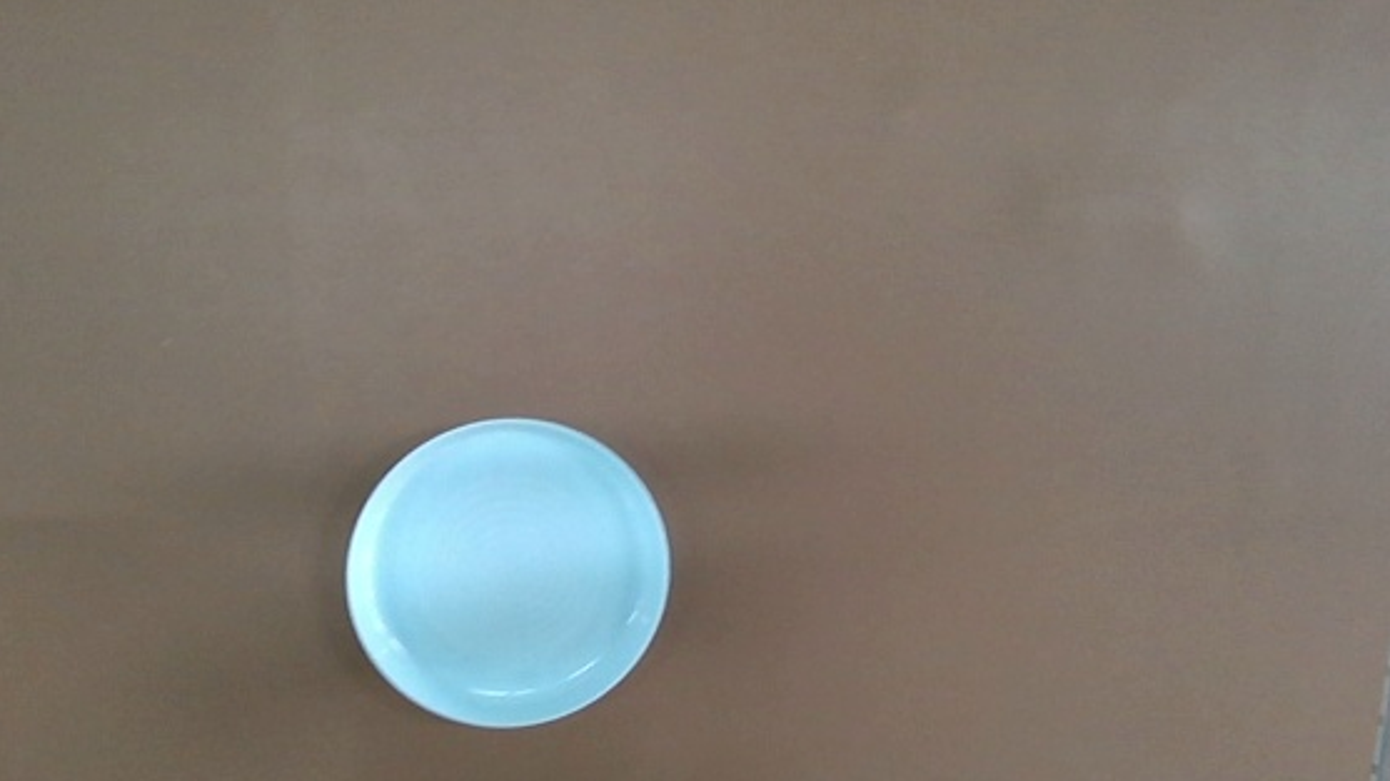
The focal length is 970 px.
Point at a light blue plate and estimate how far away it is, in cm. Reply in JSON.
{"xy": [512, 547], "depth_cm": 57.4}
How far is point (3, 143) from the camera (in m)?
0.492
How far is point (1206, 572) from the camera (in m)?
0.671
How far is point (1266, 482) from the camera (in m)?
0.669
